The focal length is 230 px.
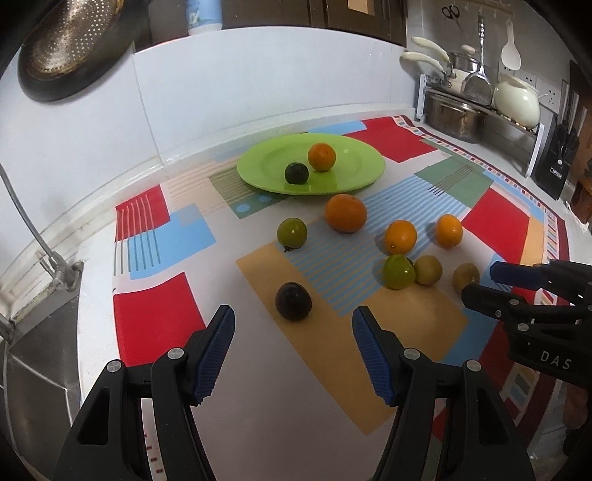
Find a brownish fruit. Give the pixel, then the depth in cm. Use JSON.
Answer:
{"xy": [466, 276], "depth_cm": 14.8}

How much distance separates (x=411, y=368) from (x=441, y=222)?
18.0cm

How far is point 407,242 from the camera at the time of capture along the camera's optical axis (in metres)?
0.18

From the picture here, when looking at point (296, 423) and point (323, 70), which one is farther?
point (323, 70)

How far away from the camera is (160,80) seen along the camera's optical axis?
0.22 metres

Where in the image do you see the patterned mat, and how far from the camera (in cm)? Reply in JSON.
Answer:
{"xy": [159, 318], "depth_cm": 16.4}

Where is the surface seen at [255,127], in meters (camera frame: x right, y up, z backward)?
(-0.069, 0.223, -0.361)

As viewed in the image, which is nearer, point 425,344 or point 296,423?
point 296,423

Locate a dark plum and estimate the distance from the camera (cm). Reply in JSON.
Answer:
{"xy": [293, 300], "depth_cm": 15.2}

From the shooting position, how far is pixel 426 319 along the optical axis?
151 millimetres

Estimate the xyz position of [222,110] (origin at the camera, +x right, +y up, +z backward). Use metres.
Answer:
(-0.118, 0.233, -0.311)

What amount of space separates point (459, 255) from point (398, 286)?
0.317 feet

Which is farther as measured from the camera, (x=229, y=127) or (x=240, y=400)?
(x=229, y=127)

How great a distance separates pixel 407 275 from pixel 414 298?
0.94 inches

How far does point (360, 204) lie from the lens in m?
0.21

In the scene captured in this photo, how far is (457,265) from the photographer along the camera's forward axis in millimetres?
182

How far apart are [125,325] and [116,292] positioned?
0.04 metres

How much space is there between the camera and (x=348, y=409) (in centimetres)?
11.5

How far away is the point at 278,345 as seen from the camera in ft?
0.49

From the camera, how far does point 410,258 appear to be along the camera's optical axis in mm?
194
